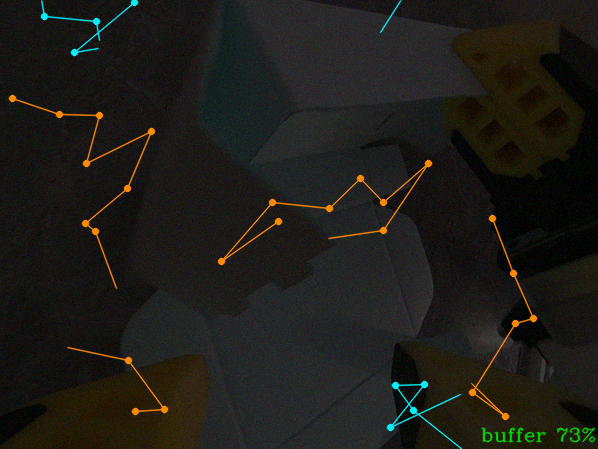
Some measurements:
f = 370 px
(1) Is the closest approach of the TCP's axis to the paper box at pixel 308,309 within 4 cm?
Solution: No.
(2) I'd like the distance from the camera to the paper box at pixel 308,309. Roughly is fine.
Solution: 21 cm.
